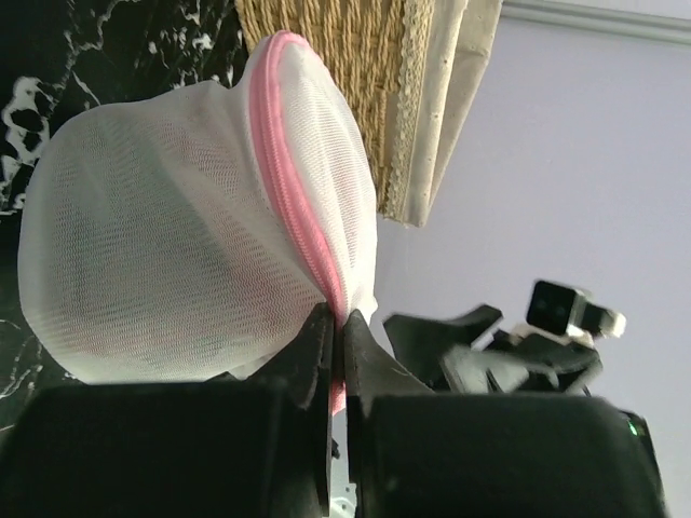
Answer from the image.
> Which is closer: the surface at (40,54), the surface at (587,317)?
surface at (40,54)
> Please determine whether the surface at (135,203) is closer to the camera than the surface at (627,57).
yes
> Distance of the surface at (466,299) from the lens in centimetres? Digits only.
75.4
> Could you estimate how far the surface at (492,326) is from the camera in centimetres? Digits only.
35.0
